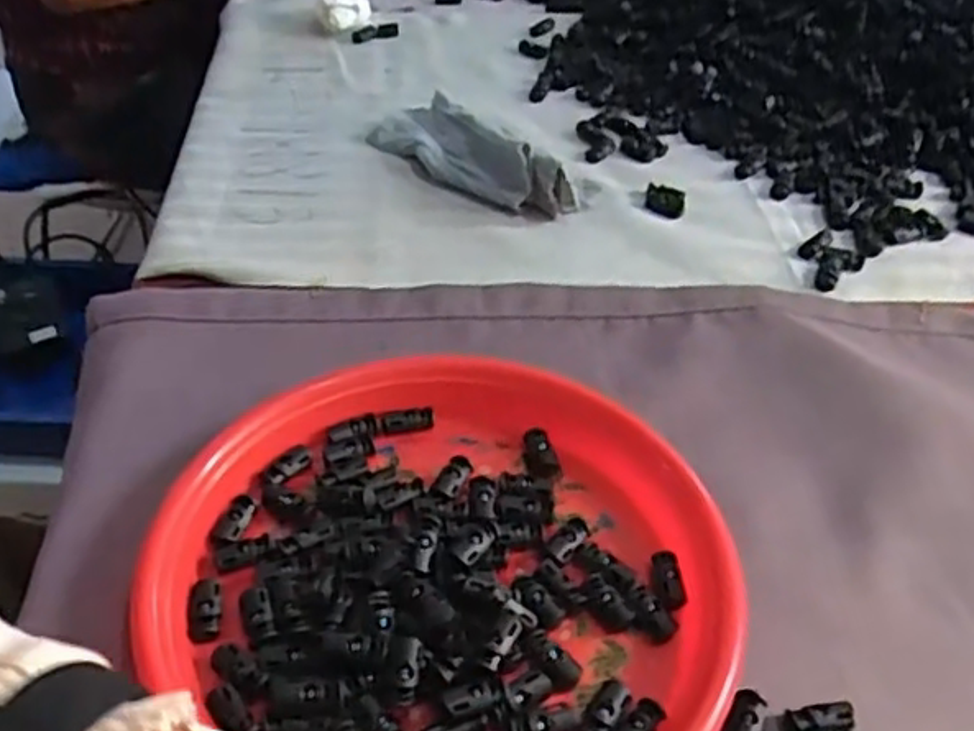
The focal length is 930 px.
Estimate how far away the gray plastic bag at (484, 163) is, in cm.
67.1
